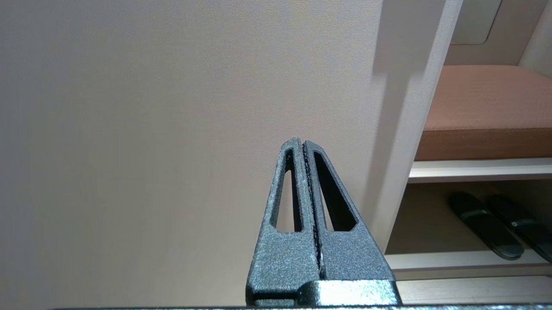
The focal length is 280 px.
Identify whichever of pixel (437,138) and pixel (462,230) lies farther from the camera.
pixel (462,230)

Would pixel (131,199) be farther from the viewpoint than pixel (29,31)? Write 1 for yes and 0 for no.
1

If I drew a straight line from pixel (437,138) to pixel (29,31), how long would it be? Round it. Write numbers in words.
twenty-nine inches

